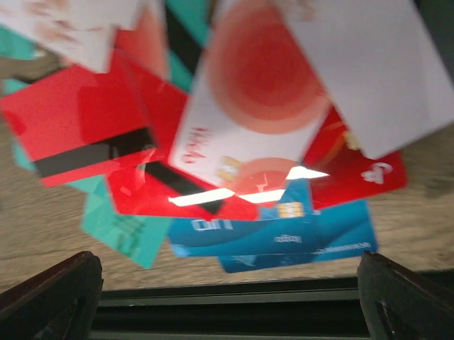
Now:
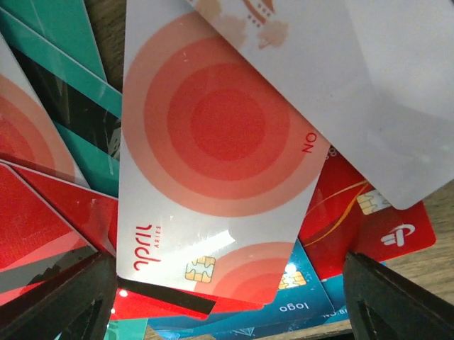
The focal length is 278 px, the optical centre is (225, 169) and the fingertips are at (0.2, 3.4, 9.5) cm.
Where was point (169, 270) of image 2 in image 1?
[205, 166]
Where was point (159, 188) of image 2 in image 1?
[219, 102]
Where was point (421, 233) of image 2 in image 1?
[396, 174]
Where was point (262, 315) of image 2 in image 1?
[261, 242]
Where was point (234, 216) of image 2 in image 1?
[262, 132]
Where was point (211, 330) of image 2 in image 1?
[217, 252]
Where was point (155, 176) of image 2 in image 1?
[217, 93]
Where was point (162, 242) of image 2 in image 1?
[209, 143]
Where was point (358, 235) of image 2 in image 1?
[343, 167]
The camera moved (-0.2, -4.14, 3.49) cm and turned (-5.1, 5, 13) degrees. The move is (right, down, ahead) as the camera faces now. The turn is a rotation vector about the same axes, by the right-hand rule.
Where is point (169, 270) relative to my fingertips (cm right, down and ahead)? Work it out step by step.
Match in image 1: (205, 166)
Lens distortion: small
Corrected for the turn = (205, 166) rotated by (5.1, -5, -13) degrees = (177, 149)
Disparity in y = 149 − 270 = -121 px
Pixels from centre = 149 − 169 = -20 px
Depth = (focal length × move down − pixels from centre × move ahead) ÷ disparity = (278 × (-4.14) − (-20) × 3.49) ÷ (-121) = (-1150.92 − (-69.8)) ÷ (-121) = -1081.12 ÷ (-121) = 8.9 cm
Right of the camera = (x − centre x) × depth ÷ focal length = (169 − 225) × 8.9 ÷ 278 = -1.8 cm
Down from the camera = (y − centre y) × depth ÷ focal length = (270 − 169) × 8.9 ÷ 278 = 3.2 cm
From the fingertips = (right, down, depth) − fingertips = (-1.8, 3.2, 8.9) − (0.2, 3.4, 9.5) = (-2.0, -0.2, -0.6) cm
Between the fingers? yes
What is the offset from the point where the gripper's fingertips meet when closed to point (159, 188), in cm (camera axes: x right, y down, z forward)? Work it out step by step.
Match in image 1: (219, 102)
Lens distortion: small
Corrected for the turn = (219, 102) rotated by (5.1, -5, -13) degrees = (176, 81)
Disparity in y = 81 − 188 = -107 px
Pixels from centre = 81 − 169 = -88 px
Depth = (focal length × move down − pixels from centre × move ahead) ÷ disparity = (278 × (-4.14) − (-88) × 3.49) ÷ (-107) = (-1150.92 − (-307.12)) ÷ (-107) = -843.8 ÷ (-107) = 7.9 cm
Right of the camera = (x − centre x) × depth ÷ focal length = (159 − 225) × 7.9 ÷ 278 = -1.9 cm
Down from the camera = (y − centre y) × depth ÷ focal length = (188 − 169) × 7.9 ÷ 278 = 0.5 cm
From the fingertips = (right, down, depth) − fingertips = (-1.9, 0.5, 7.9) − (0.2, 3.4, 9.5) = (-2.1, -2.9, -1.6) cm
Between the fingers? no
